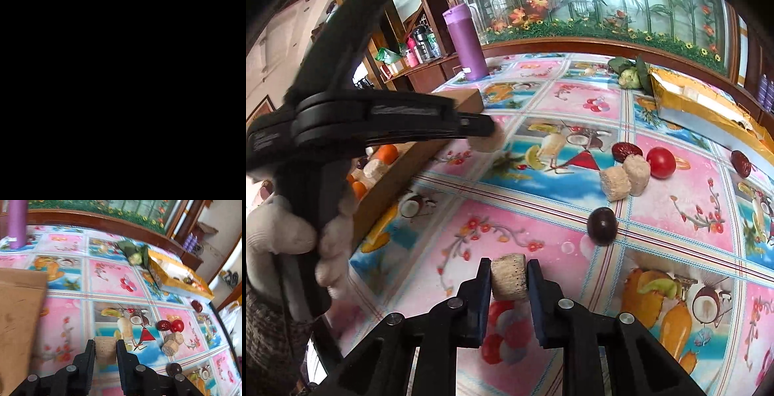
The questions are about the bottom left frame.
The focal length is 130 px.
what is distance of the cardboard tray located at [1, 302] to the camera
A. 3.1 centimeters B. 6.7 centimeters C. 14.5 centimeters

C

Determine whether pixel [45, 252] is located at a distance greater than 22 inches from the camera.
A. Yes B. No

B

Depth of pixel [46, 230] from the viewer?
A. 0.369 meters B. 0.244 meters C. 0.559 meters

A

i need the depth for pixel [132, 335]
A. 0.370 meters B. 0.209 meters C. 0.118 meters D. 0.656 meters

B

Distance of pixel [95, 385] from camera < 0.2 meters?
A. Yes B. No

A

